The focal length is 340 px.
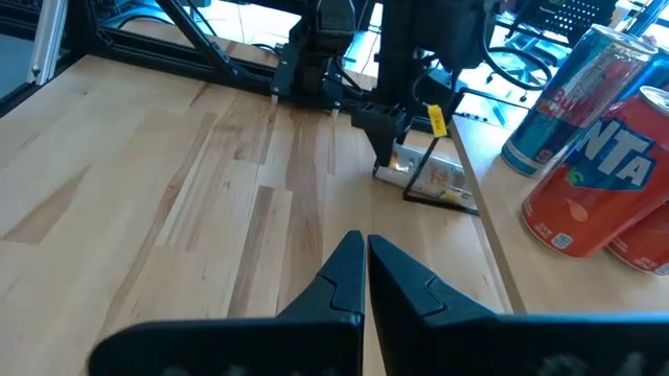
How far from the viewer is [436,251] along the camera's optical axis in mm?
441

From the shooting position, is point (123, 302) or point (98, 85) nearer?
point (123, 302)

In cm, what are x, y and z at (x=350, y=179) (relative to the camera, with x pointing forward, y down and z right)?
(49.6, -1.4, 1.4)

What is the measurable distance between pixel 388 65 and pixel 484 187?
0.605 ft

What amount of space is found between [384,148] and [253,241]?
0.201 meters

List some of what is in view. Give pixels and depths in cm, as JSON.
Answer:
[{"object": "can", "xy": [434, 180], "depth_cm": 47.4}]

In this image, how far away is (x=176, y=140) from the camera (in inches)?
17.96

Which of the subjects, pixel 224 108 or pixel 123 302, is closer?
pixel 123 302

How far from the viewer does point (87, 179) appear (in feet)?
1.227

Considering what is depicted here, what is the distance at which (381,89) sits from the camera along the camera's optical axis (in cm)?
41.7

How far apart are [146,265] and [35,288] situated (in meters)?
0.083

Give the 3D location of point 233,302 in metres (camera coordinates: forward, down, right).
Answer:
(0.323, 0.109, -0.103)

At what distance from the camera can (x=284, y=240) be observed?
0.389 metres

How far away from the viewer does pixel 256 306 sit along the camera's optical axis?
32.6 cm

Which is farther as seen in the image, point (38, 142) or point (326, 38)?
point (326, 38)

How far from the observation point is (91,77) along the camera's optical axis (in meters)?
0.500

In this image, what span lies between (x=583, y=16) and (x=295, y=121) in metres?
2.171

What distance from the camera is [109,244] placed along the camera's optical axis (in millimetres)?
329
